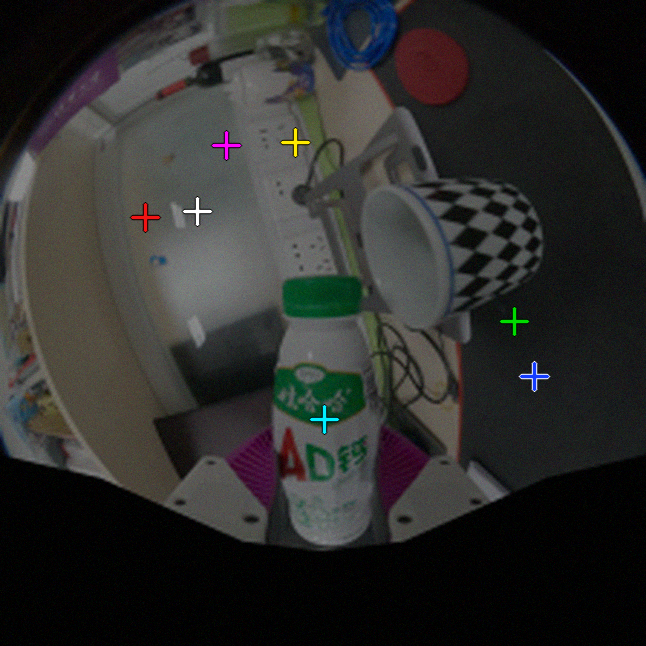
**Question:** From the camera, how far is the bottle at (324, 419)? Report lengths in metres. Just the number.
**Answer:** 0.094

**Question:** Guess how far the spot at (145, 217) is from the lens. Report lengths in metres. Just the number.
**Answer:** 0.346

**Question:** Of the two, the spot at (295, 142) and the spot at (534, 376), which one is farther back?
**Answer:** spot at (295, 142)

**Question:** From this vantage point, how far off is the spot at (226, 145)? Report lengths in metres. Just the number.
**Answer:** 0.350

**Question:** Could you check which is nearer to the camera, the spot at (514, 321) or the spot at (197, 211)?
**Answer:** spot at (514, 321)

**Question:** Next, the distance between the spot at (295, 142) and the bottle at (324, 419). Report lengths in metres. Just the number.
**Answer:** 0.429

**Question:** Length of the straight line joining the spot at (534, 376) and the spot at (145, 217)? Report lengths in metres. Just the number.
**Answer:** 0.585

